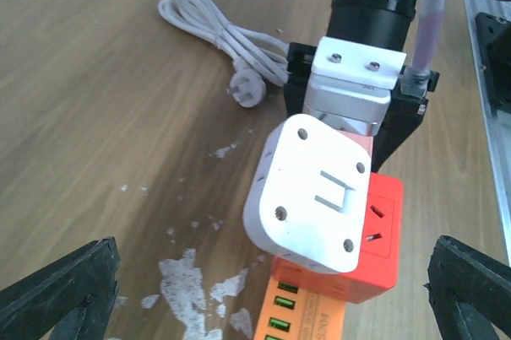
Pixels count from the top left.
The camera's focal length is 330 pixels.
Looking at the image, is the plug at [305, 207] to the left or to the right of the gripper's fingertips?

right

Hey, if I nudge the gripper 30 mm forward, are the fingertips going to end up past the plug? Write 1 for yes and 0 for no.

0

